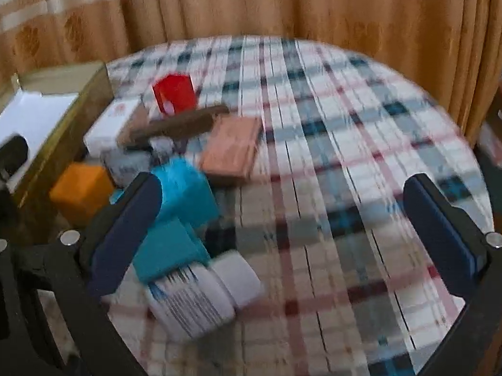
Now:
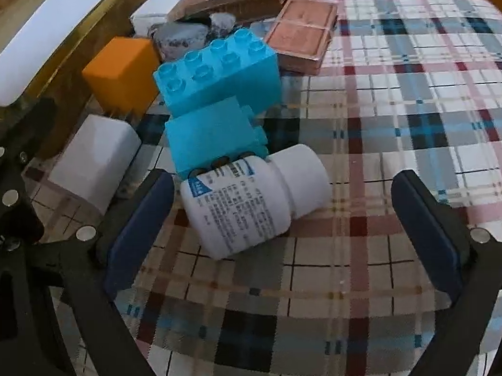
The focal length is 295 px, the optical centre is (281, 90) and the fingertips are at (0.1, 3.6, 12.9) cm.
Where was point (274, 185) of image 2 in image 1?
[215, 288]
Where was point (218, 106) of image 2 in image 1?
[164, 225]
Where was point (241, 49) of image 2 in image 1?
[178, 176]
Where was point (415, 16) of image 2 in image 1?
[334, 113]
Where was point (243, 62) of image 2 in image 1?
[181, 187]
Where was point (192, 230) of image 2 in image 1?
[159, 323]
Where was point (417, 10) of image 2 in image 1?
[336, 107]
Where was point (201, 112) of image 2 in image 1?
[152, 231]
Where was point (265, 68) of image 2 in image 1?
[200, 191]
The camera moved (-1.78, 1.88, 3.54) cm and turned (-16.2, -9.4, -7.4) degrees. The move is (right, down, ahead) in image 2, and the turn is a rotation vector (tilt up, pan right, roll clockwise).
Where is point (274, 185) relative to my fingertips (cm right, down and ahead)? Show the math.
Match in image 1: (215, 288)
Lens distortion: too large to triangulate
Depth by eye ≈ 10.6 cm
Right of the camera ≈ -0.3 cm
Down from the camera ≈ 3.6 cm
From the fingertips = (right, down, depth) - fingertips = (-0.3, 3.6, 10.6) - (0.1, 3.6, 12.9) = (-0.4, 0.0, -2.3) cm
Between the fingers? yes
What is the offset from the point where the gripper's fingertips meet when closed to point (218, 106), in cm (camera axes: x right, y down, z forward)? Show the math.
Match in image 1: (164, 225)
Lens distortion: too large to triangulate
Depth by eye ≈ 14.0 cm
Right of the camera = (x - centre x) * depth / focal length = (218 - 281) * 14.0 / 295 = -3.0 cm
Down from the camera = (y - centre y) * depth / focal length = (106 - 90) * 14.0 / 295 = 0.8 cm
From the fingertips = (right, down, depth) - fingertips = (-3.0, 0.8, 14.0) - (0.1, 3.6, 12.9) = (-3.1, -2.8, 1.1) cm
Between the fingers? no
